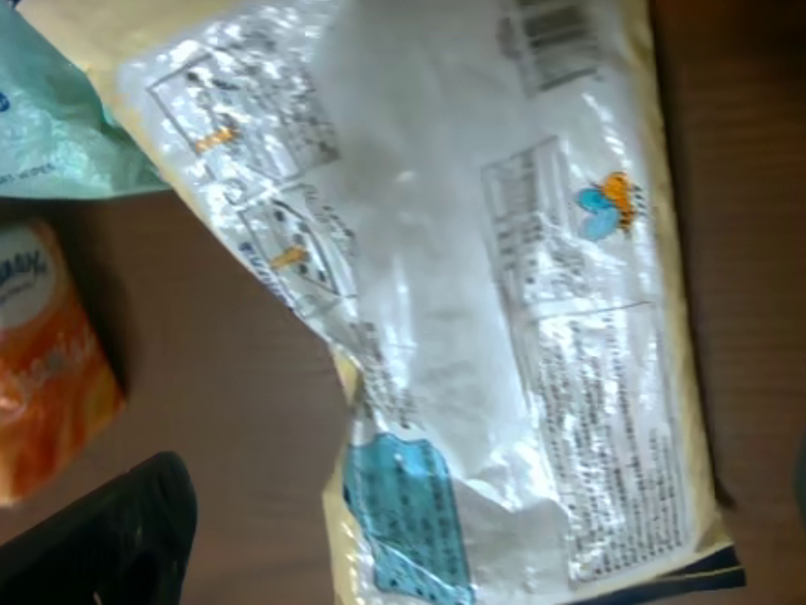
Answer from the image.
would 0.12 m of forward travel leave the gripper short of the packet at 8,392 Nope
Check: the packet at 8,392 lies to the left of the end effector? Yep
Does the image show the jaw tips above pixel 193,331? Nope
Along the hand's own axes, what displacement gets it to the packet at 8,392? 0.130 m to the left, 0.027 m down and 0.062 m forward
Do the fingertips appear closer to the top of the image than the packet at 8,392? Nope
